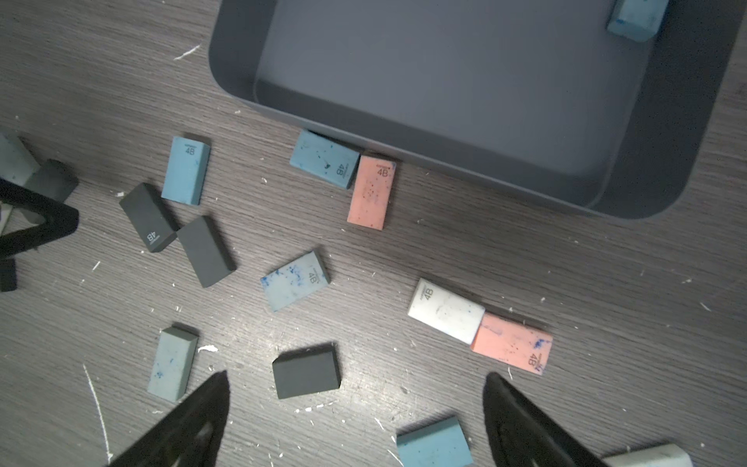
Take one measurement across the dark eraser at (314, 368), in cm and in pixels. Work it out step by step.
Physical size ≈ 4.7 cm
Edge pixels: (273, 376), (339, 364)
Size in pixels = √((339 − 273)² + (376 − 364)²) = 67 px
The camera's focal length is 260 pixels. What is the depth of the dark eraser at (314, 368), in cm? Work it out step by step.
Depth = focal length × physical size / size in pixels = 260 × 4.7 / 67 = 18.2 cm
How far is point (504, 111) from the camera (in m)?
0.175
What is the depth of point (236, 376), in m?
0.198
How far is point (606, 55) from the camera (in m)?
0.168
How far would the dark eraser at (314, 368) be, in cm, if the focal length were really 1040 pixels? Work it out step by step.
Depth = focal length × physical size / size in pixels = 1040 × 4.7 / 67 = 73.0 cm
